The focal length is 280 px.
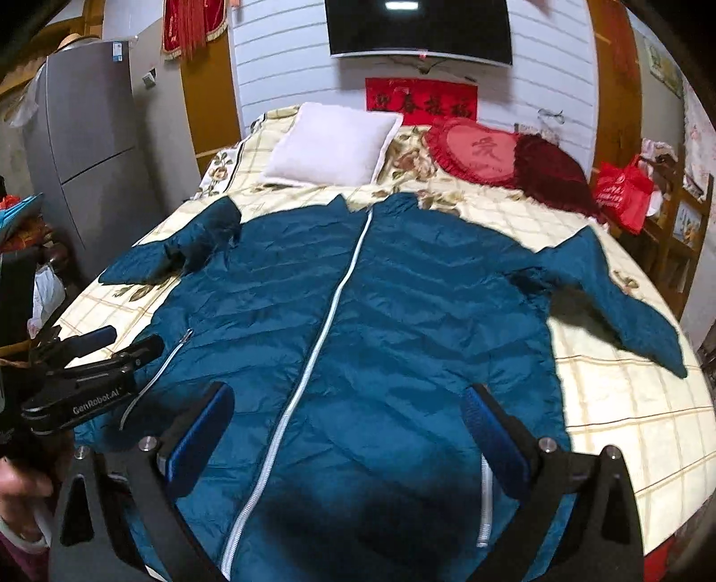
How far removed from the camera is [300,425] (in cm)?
21.5

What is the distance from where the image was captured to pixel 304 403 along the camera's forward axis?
23.3 cm

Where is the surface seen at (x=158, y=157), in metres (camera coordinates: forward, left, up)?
(1.267, 1.211, 0.957)

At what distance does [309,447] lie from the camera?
0.650ft

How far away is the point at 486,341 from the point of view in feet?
0.87

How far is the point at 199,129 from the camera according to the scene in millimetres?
1102

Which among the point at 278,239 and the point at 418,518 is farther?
the point at 278,239

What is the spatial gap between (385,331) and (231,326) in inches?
7.13

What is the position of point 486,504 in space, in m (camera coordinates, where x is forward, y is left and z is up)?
(0.146, -0.106, -0.150)

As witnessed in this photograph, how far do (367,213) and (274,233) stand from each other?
0.19 meters

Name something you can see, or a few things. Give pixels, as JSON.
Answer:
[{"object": "grey fridge", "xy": [85, 148]}]

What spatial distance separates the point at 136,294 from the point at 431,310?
53.6cm

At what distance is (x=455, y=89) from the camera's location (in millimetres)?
815

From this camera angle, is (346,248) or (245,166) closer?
(346,248)

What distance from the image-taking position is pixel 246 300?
35.0cm

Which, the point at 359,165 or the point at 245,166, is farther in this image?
the point at 245,166

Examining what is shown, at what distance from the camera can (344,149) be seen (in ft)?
2.56

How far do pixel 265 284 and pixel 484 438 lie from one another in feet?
1.14
